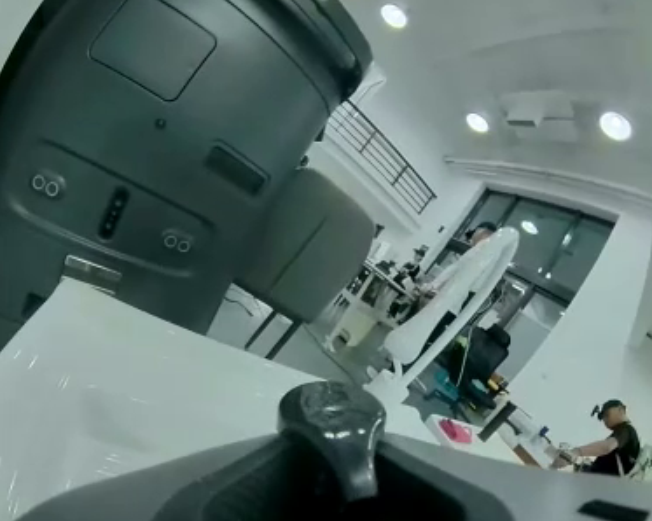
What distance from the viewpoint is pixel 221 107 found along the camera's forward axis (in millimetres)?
379

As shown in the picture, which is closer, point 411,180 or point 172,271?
point 172,271

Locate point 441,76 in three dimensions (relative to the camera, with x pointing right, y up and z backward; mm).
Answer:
(2228, 3716, -4573)

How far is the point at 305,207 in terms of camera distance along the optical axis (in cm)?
72.0

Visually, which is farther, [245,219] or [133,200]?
[245,219]

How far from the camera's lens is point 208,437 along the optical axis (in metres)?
0.230

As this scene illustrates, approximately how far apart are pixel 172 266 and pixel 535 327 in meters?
5.549

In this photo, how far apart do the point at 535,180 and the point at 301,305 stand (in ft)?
20.389

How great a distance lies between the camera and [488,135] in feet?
16.500

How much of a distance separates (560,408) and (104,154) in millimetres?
5089

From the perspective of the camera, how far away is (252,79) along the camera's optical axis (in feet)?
1.263

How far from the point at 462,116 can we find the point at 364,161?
2372mm

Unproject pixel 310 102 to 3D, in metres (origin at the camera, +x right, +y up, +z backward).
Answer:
(-0.028, 0.296, -0.467)

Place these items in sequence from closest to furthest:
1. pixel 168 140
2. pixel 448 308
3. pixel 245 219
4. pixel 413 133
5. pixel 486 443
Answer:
pixel 448 308 < pixel 168 140 < pixel 245 219 < pixel 486 443 < pixel 413 133

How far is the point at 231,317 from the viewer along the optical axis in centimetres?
148.2

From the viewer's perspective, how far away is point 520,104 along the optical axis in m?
3.820

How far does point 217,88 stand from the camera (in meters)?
0.364

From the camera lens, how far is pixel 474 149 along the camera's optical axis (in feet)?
18.873

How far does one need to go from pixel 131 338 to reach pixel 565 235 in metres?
6.366

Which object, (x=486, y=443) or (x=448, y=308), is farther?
(x=486, y=443)

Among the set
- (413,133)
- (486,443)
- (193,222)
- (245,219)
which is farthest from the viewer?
(413,133)

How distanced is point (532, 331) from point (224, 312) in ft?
16.880

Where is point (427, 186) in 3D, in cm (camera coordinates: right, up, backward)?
(257.3, 195.5, -653.6)
